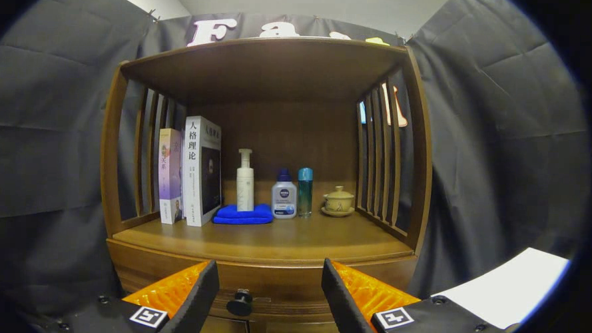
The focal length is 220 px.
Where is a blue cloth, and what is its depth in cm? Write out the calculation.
Location: (228, 216)
Edge pixels: (215, 215), (272, 213)
Size in pixels = sqrt((272 - 215)**2 + (215 - 213)**2) = 57 px
True size ~ 13.0 cm
Depth = focal length * true size / size in pixels = 220 * 13.0 / 57 = 50.2 cm
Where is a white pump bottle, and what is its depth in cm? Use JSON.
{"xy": [246, 172], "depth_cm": 54.0}
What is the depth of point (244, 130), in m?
0.642
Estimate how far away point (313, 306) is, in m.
0.282
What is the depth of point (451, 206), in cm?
75.0
